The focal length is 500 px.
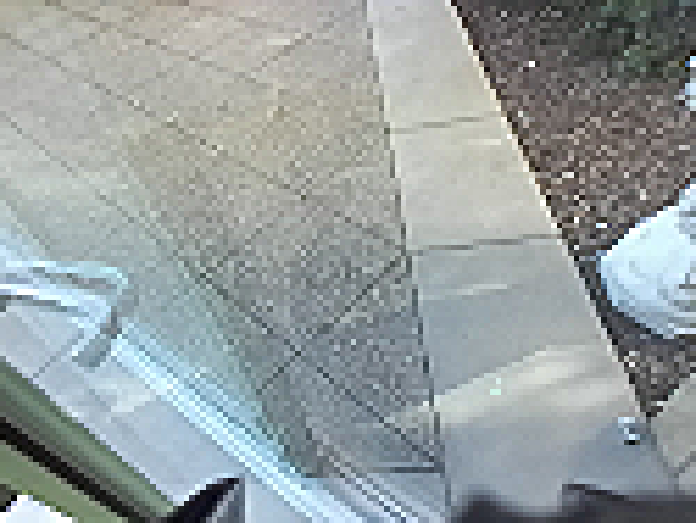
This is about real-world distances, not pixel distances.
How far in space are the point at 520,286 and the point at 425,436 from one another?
502mm

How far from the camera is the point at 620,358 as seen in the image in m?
1.210

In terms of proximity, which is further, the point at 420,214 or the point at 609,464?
the point at 420,214

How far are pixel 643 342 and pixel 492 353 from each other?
35.6 centimetres

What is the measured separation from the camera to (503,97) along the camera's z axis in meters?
1.942

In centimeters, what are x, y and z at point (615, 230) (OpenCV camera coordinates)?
(76.7, -8.8, 145.9)

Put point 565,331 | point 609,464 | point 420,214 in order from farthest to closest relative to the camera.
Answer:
point 420,214 → point 565,331 → point 609,464

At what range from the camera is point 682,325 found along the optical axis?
3.829ft

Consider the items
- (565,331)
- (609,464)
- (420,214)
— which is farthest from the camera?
(420,214)

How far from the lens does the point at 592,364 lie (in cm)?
120.8

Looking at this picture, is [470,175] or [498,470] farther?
[470,175]

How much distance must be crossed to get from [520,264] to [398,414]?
572 millimetres

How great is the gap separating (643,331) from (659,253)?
8.03 inches

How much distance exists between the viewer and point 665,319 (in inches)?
46.52

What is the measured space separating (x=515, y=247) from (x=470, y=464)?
2.116ft

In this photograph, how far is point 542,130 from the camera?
5.775 feet

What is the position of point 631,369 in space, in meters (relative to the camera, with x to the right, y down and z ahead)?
(0.663, 0.255, 1.188)

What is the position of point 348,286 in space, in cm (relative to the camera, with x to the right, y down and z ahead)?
(-0.1, 6.6, 131.7)

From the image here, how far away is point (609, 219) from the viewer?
1490 millimetres

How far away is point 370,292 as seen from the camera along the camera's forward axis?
136.1 cm

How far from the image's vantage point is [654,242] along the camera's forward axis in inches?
47.02

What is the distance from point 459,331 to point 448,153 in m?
0.727
